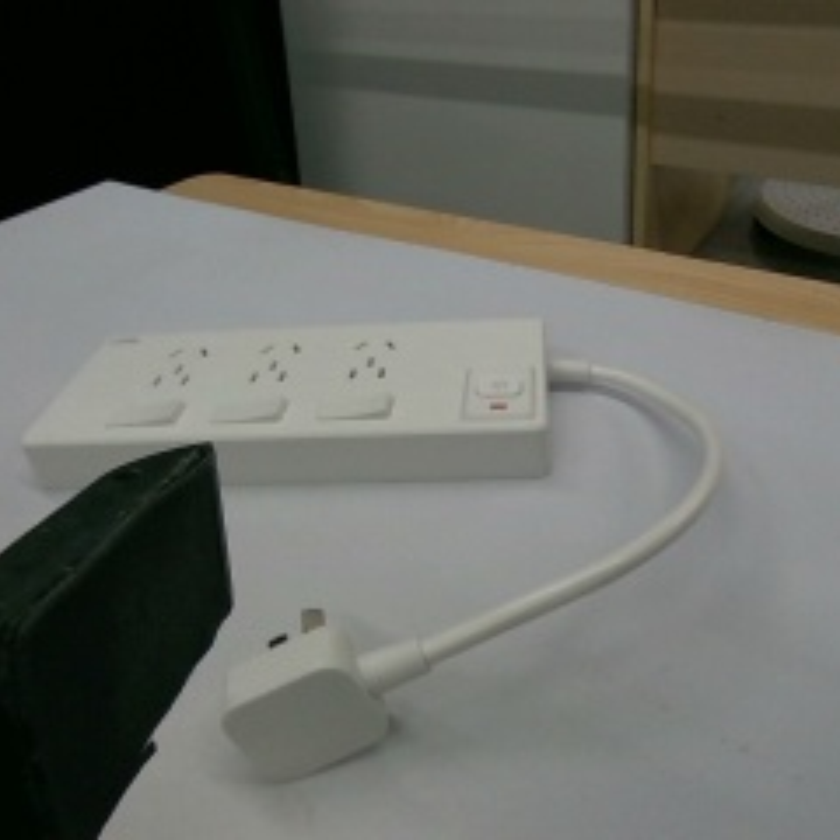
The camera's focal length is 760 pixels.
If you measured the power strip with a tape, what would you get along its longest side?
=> That's around 0.210 m.
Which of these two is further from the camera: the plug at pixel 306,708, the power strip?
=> It's the power strip.
